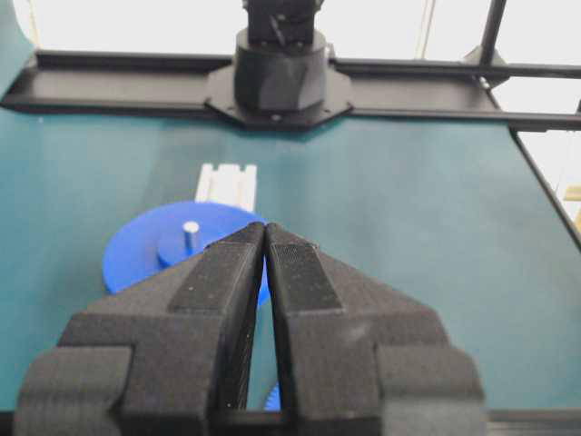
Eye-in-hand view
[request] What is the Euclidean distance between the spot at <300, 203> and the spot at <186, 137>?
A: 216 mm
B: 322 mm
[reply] A
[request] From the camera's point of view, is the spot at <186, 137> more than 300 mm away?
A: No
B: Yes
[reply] B
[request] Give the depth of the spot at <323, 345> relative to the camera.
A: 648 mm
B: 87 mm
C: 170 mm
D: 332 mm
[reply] B
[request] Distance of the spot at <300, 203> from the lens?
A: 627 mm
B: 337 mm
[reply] A
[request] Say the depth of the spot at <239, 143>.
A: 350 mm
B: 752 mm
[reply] B
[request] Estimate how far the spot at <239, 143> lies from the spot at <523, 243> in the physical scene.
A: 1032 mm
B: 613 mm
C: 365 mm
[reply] C
